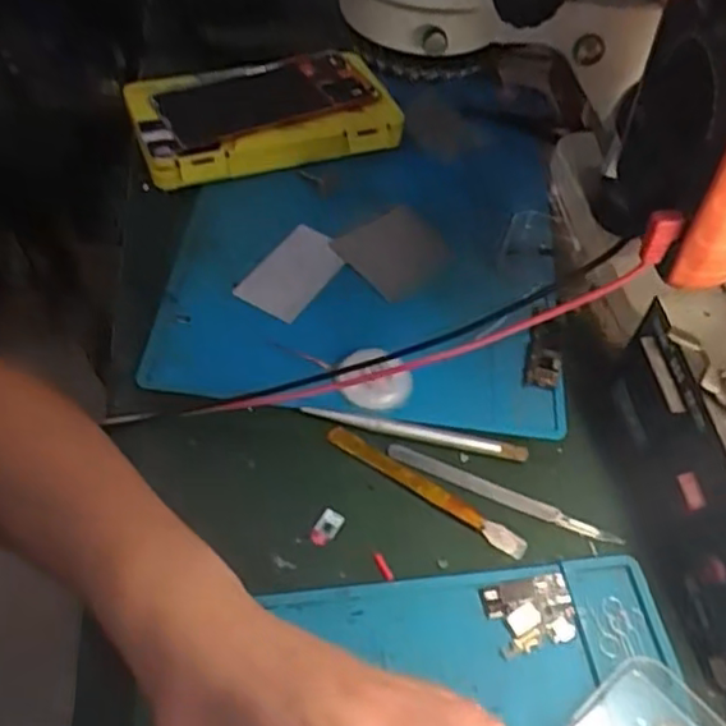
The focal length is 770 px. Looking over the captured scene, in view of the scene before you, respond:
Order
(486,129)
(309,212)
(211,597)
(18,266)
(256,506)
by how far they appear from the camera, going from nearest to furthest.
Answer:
(211,597), (256,506), (309,212), (486,129), (18,266)

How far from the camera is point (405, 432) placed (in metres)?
0.43

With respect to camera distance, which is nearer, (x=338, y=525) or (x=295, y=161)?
(x=338, y=525)

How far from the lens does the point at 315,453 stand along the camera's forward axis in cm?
41.8

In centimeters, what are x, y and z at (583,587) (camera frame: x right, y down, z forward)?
(10.9, 11.1, 38.2)

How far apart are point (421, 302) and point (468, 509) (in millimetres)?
141

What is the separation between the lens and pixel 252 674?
0.880 feet

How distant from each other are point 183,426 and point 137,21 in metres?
0.59

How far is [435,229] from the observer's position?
1.713ft

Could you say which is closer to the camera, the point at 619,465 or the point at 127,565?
the point at 127,565

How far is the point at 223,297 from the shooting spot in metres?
0.48

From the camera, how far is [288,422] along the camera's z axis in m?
0.43

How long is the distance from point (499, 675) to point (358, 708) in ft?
0.40

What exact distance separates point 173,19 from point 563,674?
0.67 meters

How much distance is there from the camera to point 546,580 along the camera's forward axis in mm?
383

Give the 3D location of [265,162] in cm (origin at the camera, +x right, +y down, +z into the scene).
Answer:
(-6.9, -14.1, 54.5)

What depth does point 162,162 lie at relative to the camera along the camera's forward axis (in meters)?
0.52

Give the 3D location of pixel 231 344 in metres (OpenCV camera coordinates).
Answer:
(-0.078, -0.011, 0.458)

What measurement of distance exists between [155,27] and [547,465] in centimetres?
62.0

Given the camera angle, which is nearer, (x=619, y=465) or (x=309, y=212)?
(x=619, y=465)

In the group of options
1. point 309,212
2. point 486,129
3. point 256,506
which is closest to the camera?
point 256,506

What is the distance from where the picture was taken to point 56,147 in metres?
1.01

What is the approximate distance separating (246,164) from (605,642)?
1.239ft
